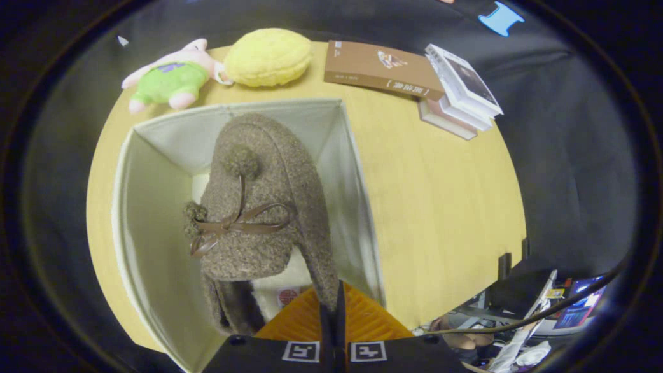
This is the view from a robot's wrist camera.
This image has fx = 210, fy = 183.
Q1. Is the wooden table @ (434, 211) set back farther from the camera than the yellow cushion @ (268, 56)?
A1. Yes

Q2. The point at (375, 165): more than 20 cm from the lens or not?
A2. Yes

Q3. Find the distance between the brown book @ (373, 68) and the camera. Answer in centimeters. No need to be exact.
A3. Approximately 37 cm

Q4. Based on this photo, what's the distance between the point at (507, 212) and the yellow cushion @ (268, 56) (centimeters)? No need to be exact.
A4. Approximately 69 cm

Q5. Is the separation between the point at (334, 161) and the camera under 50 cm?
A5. Yes

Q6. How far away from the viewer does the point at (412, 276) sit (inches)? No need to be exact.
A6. Approximately 12 in

